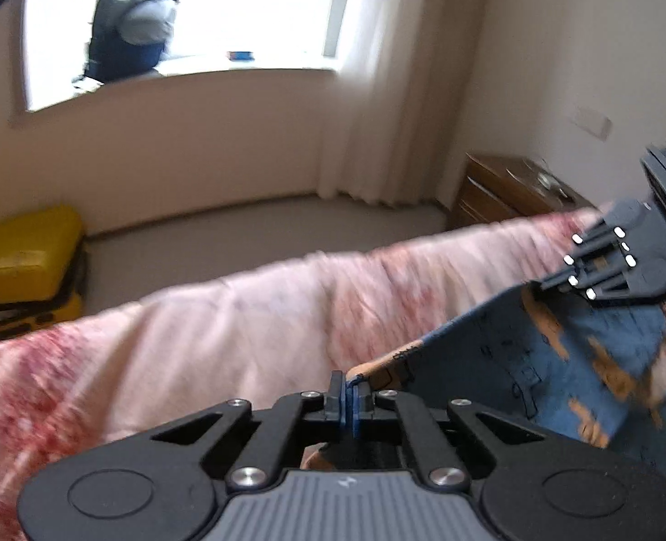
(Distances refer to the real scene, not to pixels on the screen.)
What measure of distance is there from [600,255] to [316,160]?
1384 mm

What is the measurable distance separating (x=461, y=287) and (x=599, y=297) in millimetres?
147

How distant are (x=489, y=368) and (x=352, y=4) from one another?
1.456m

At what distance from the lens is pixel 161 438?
6.8 cm

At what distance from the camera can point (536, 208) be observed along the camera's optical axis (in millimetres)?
871

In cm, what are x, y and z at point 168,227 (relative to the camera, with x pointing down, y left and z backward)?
(-19.4, 71.1, -134.5)

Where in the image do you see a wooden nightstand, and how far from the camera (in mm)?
(509, 186), 938 mm

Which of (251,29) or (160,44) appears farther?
(251,29)

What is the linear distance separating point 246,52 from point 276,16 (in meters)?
0.464

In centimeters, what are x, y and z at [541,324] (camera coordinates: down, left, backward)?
(5.1, -20.8, -29.0)

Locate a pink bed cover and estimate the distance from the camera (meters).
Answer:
[208, 336], 0.220 meters

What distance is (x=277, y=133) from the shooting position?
4.430 feet

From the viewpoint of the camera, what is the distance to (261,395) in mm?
194

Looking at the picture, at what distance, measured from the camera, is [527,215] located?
908 mm

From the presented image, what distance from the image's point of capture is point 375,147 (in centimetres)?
144.2

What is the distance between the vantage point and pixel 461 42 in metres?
1.194

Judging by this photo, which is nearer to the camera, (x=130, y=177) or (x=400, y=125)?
(x=130, y=177)

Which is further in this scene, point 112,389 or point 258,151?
point 258,151

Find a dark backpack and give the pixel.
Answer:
(131, 31)

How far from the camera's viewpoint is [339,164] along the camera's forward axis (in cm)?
152.1
